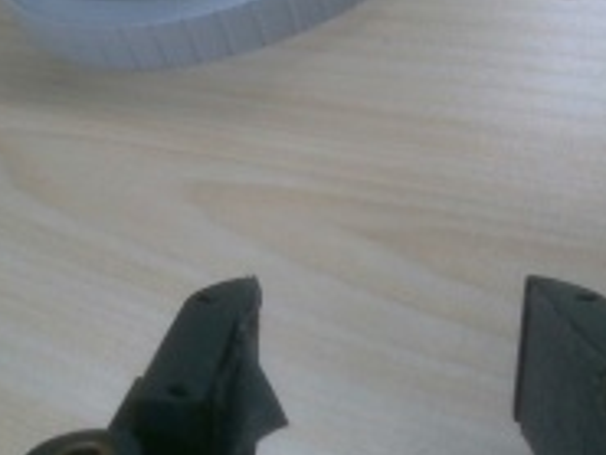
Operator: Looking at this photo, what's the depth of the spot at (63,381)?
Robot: I'd estimate 6.0 inches.
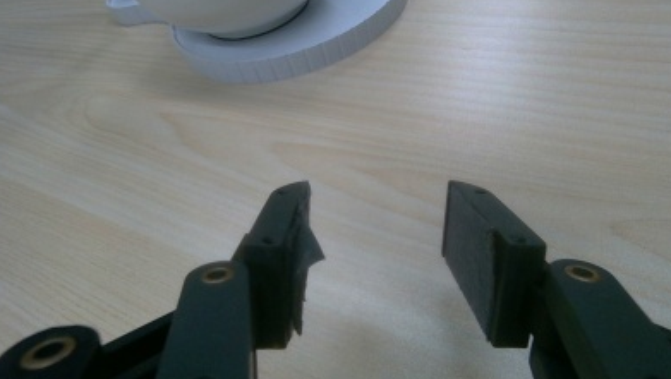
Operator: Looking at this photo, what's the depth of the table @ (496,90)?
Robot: I'd estimate 6.8 inches.
